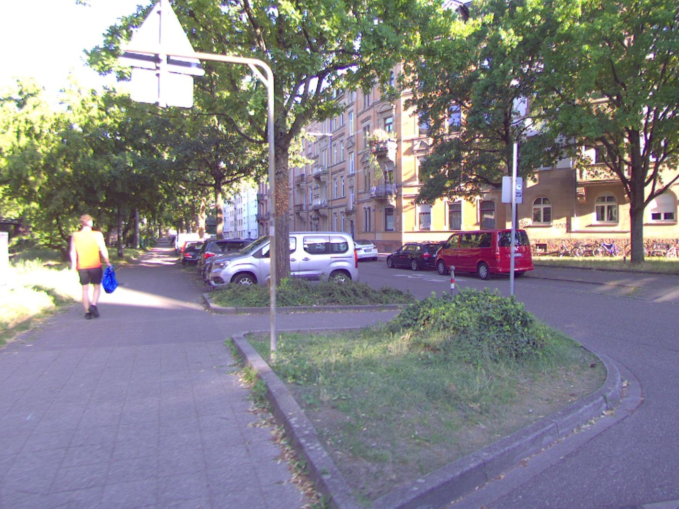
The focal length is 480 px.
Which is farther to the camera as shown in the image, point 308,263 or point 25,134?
point 25,134

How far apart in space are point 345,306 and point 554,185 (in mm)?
26509

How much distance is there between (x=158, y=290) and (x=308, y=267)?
165 inches

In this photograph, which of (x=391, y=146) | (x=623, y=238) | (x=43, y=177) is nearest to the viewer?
(x=43, y=177)

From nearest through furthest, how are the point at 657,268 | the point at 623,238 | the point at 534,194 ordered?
the point at 657,268 → the point at 623,238 → the point at 534,194

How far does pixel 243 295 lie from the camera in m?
9.87

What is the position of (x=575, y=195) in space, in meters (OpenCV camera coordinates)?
(15.48, -3.75, 31.15)

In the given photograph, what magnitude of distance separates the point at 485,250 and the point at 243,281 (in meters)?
10.9

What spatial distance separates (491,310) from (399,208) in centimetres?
3357

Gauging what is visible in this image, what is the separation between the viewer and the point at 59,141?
70.6 ft

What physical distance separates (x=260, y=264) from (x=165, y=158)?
11.8m

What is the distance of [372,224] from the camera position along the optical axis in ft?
140

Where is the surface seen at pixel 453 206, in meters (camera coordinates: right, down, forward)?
(8.83, -3.58, 36.75)

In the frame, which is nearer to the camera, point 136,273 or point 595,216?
point 136,273

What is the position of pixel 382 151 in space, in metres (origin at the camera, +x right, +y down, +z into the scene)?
(3.58, -8.27, 39.40)

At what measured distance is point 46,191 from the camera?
22171 mm

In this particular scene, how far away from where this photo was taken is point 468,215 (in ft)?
117

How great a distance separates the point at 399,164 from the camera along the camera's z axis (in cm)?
3880

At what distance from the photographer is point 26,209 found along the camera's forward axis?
21.8 meters

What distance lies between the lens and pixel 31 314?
840 centimetres

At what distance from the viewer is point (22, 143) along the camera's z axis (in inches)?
845

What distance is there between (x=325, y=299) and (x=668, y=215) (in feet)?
89.7

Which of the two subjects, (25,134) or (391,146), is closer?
(25,134)
